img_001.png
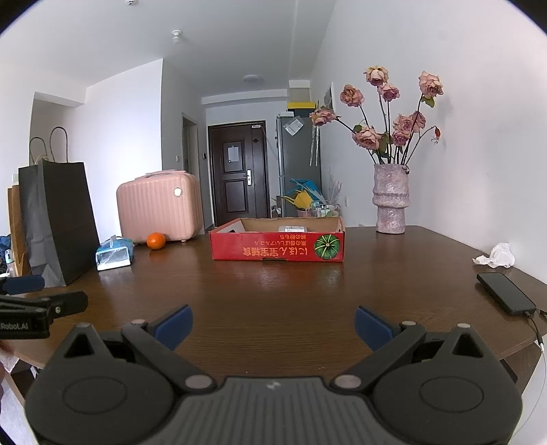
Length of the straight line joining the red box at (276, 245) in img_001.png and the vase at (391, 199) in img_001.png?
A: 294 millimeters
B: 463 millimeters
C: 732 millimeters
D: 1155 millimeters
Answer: B
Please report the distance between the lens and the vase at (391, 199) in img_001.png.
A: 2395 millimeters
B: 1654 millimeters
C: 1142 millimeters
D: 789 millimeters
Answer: D
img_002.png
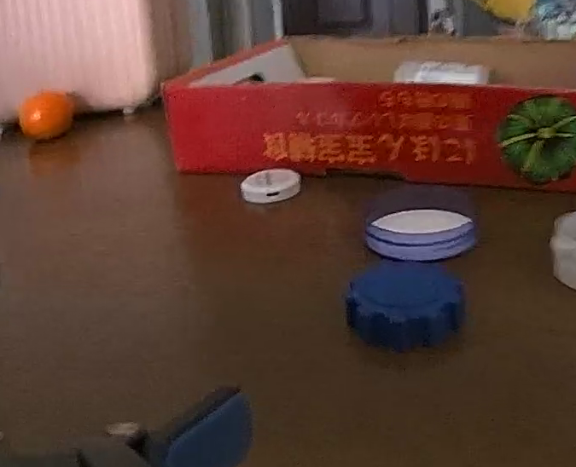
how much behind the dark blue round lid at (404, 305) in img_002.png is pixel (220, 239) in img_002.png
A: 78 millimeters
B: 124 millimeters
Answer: B
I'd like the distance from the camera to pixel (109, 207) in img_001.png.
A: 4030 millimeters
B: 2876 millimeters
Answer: B
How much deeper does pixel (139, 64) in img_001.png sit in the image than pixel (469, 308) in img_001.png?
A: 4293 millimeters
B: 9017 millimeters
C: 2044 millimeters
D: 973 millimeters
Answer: C
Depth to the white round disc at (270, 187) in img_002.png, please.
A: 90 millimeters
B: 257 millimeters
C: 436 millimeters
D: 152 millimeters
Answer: C
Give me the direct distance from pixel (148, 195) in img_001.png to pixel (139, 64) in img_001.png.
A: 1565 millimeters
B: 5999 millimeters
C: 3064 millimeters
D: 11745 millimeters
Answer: C
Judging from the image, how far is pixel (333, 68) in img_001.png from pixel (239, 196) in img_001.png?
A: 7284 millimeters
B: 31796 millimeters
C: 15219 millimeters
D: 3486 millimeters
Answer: D
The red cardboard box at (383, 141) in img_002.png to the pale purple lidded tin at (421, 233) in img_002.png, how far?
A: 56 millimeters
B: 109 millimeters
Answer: B
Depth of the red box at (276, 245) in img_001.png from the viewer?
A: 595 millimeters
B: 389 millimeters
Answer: A
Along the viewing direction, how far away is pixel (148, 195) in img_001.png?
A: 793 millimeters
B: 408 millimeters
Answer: A
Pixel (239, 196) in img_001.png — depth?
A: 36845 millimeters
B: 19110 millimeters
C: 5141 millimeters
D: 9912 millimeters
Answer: C
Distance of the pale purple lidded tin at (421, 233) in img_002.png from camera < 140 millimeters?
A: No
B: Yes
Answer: A
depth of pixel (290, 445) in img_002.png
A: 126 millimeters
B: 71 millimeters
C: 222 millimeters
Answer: C
